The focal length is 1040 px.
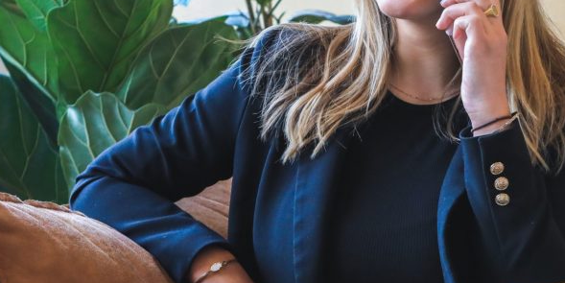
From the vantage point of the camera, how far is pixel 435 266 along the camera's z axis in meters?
1.40

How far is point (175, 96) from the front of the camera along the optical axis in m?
2.14

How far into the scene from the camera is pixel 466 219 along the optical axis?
1.40 metres

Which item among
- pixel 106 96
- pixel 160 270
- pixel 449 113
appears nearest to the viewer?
pixel 160 270

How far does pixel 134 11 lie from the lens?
2084mm

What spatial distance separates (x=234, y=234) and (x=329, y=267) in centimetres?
17

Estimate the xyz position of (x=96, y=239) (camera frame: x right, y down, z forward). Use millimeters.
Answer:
(-207, 109, 1189)

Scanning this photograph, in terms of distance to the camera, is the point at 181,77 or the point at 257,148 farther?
the point at 181,77

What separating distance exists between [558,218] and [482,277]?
15 cm

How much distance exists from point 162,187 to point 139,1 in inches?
26.4

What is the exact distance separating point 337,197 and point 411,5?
301 mm

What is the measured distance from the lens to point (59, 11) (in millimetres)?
2025

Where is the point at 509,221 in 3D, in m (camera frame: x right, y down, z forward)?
(0.30, 0.10, 1.35)

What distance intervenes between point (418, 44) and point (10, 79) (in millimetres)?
1093

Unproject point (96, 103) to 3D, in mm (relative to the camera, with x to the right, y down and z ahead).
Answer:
(-348, -73, 1977)

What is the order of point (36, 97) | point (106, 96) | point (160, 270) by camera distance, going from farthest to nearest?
point (36, 97) > point (106, 96) > point (160, 270)

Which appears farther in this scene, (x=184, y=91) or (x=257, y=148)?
(x=184, y=91)

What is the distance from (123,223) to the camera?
1.36m

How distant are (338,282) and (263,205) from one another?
0.51 feet

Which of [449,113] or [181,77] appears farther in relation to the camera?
[181,77]

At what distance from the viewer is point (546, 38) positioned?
1612 mm

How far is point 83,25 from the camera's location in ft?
6.77

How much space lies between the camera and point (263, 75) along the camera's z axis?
1.56m
